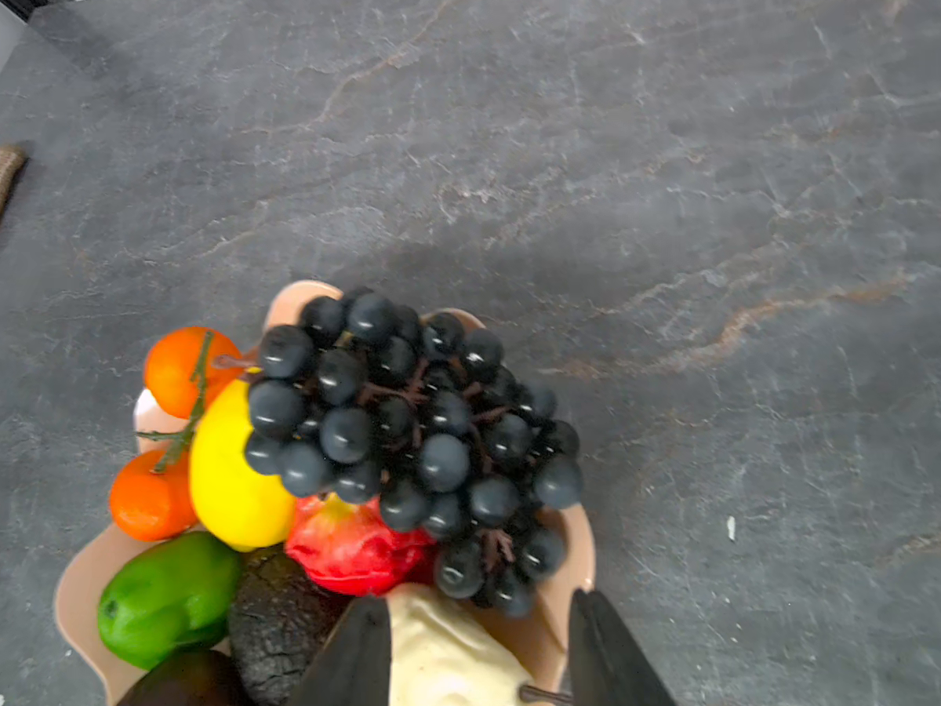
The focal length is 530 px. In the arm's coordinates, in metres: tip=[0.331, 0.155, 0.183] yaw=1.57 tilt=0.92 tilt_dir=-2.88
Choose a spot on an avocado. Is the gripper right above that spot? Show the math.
Avocado: at (281, 620)
Spot straight below the gripper: (587, 582)
Gap right in the image: about -0.121 m
Gap up in the image: about -0.013 m
Image right, in the arm's axes = (cos(yaw), sin(yaw)) = (cos(1.57), sin(1.57)) = (0.001, 1.000)
Image up, in the arm's axes = (-sin(yaw), cos(yaw)) = (-1.000, 0.001)
Move = gap right * image right + gap up * image up = -0.121 * (0.001, 1.000) + (-0.013) * (-1.000, 0.001) = (0.013, -0.121) m
Target = tip + move = (0.331, 0.155) + (0.013, -0.121) = (0.344, 0.034) m
Distance to move = sqrt(0.013^2 + (-0.121)^2) = 0.122 m
Lined up (within 0.02 m)? 0.122 >= 0.02, so no
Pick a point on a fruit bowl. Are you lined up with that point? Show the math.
Fruit bowl: at (532, 636)
Spot straight below the gripper: (587, 582)
Gap right in the image: about -0.015 m
Gap up in the image: about -0.016 m
Image right, in the arm's axes = (cos(yaw), sin(yaw)) = (cos(1.57), sin(1.57)) = (0.001, 1.000)
Image up, in the arm's axes = (-sin(yaw), cos(yaw)) = (-1.000, 0.001)
Move = gap right * image right + gap up * image up = -0.015 * (0.001, 1.000) + (-0.016) * (-1.000, 0.001) = (0.016, -0.015) m
Target = tip + move = (0.331, 0.155) + (0.016, -0.015) = (0.347, 0.140) m
Distance to move = sqrt(0.016^2 + (-0.015)^2) = 0.022 m
Lined up (within 0.02 m)? 0.022 >= 0.02, so no
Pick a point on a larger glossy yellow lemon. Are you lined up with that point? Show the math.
Larger glossy yellow lemon: at (245, 505)
Spot straight below the gripper: (587, 582)
Gap right in the image: about -0.139 m
Gap up in the image: about 0.030 m
Image right, in the arm's axes = (cos(yaw), sin(yaw)) = (cos(1.57), sin(1.57)) = (0.001, 1.000)
Image up, in the arm's axes = (-sin(yaw), cos(yaw)) = (-1.000, 0.001)
Move = gap right * image right + gap up * image up = -0.139 * (0.001, 1.000) + 0.030 * (-1.000, 0.001) = (-0.030, -0.139) m
Target = tip + move = (0.331, 0.155) + (-0.030, -0.139) = (0.301, 0.016) m
Distance to move = sqrt((-0.030)^2 + (-0.139)^2) = 0.142 m
Lined up (within 0.02 m)? 0.142 >= 0.02, so no
